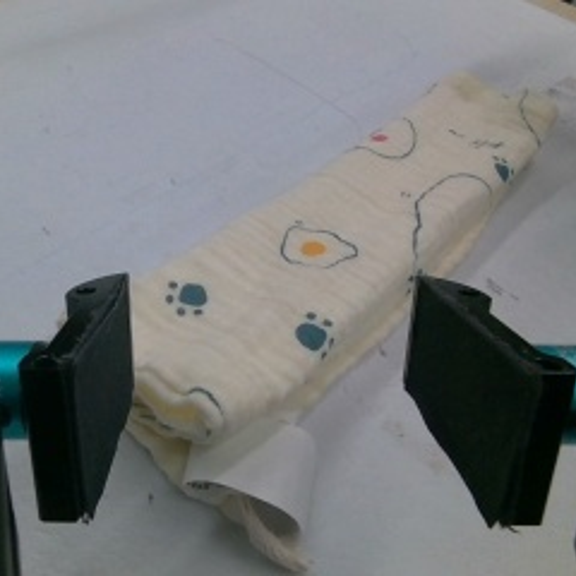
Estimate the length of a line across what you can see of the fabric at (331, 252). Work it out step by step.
Actual size ≈ 7.3 cm
Edges: (291, 191), (385, 336)
Size in pixels = √((385 − 291)² + (336 − 191)²) = 173 px
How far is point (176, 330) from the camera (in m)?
0.171
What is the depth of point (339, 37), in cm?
38.8
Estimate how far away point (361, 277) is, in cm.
19.3
